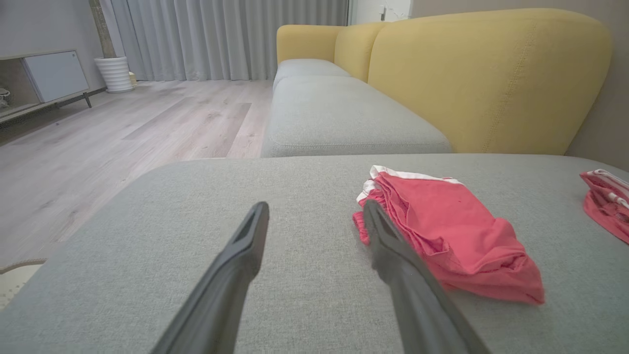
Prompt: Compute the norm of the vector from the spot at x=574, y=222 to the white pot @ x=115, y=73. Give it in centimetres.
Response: I'd say 371.2 centimetres.

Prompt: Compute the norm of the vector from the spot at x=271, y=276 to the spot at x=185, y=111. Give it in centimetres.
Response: I'd say 224.6 centimetres.

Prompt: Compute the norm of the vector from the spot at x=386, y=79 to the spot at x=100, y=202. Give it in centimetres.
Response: I'd say 144.2 centimetres.

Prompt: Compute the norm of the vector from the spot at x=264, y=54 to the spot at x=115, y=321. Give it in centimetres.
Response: I'd say 378.2 centimetres.

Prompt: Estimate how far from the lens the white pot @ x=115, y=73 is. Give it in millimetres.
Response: Close to 2601 millimetres.

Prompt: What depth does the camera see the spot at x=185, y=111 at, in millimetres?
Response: Approximately 2066 millimetres.

